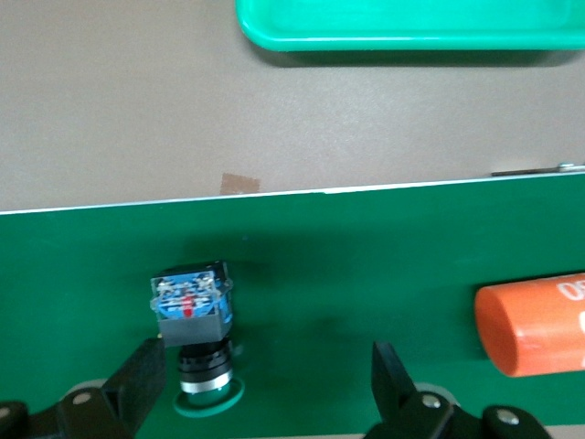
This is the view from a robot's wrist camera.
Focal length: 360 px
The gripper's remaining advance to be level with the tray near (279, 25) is 4 in.
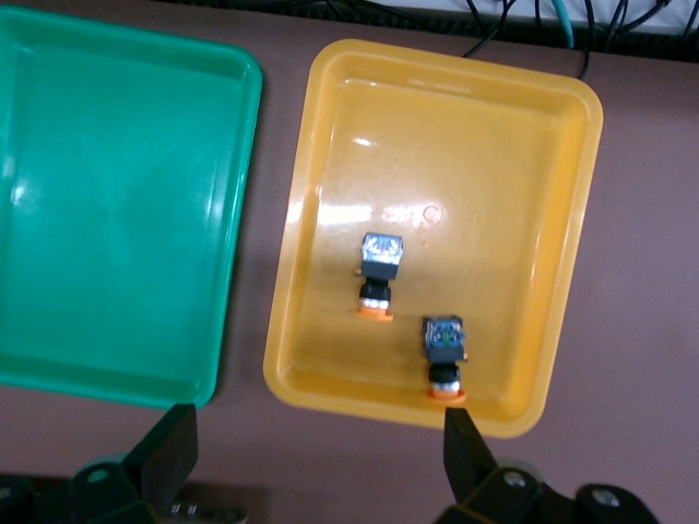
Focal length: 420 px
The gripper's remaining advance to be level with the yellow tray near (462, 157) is 10 in.
